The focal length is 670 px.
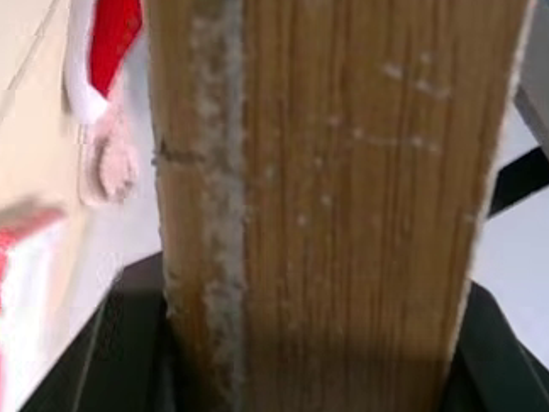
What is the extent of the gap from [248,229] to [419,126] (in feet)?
0.057

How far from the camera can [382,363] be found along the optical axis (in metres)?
0.067

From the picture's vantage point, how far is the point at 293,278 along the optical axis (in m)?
0.063

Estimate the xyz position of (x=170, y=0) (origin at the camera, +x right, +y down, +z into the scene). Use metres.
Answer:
(-0.009, -0.017, 0.056)

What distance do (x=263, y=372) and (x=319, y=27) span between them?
34 mm

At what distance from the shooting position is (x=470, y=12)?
5.6 cm

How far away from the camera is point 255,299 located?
6.4cm

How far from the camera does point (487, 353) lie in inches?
2.69

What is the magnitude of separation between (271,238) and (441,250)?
0.050 feet

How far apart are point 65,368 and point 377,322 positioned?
0.031 meters

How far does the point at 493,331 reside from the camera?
0.236 feet

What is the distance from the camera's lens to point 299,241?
61 millimetres

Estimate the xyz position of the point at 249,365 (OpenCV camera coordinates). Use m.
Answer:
(-0.003, 0.016, 0.067)

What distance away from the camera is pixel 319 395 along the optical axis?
6.9 cm

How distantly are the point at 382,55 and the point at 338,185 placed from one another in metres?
0.012

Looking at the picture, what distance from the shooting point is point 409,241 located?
0.061 meters

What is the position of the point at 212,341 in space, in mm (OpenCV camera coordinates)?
(-6, 13, 66)
